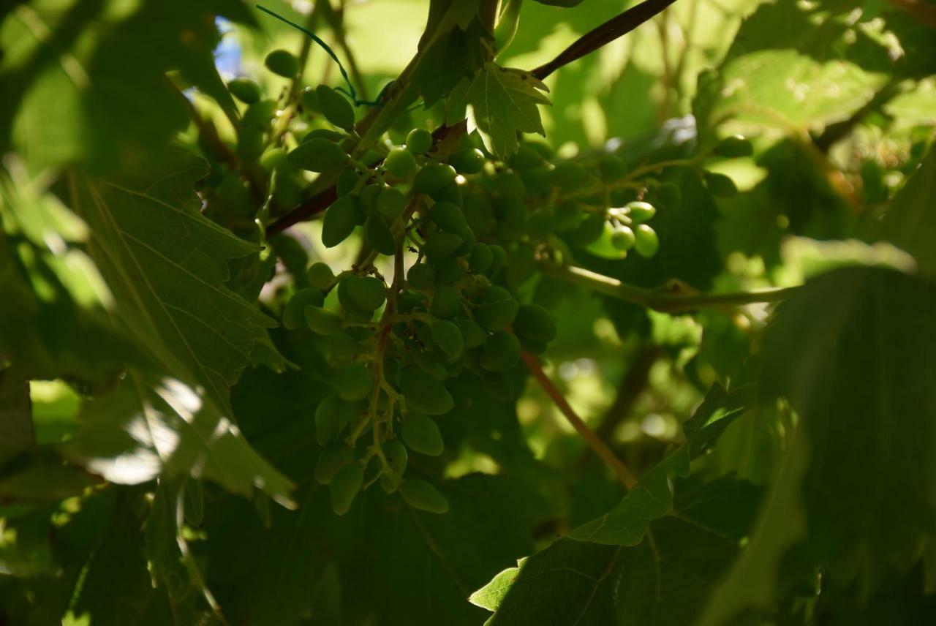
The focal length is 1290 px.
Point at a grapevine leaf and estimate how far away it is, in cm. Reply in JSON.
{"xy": [628, 537], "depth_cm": 28.1}
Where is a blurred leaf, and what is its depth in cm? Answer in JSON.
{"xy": [172, 274], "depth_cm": 29.1}
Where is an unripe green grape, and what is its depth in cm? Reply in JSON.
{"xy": [318, 156], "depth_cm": 29.3}
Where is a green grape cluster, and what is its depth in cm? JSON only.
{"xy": [435, 273], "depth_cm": 29.6}
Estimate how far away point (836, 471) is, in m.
0.235
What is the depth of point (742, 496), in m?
0.317
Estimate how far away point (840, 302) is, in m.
0.235
